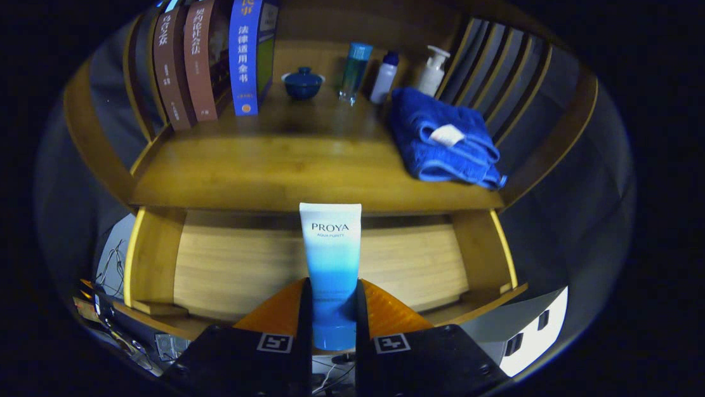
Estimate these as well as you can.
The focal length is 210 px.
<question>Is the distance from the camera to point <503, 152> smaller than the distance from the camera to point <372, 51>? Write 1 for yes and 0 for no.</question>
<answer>0</answer>
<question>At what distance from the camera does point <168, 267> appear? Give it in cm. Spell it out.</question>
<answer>Twenty centimetres.</answer>
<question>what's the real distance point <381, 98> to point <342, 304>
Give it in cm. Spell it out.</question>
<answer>Thirty-eight centimetres.</answer>
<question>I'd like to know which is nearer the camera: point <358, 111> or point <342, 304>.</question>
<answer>Point <342, 304>.</answer>
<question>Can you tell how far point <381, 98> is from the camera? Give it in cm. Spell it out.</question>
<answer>Thirty-five centimetres.</answer>
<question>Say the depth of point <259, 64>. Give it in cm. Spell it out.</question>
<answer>Twenty-one centimetres.</answer>
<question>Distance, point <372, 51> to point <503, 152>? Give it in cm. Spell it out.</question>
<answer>Sixty-six centimetres.</answer>
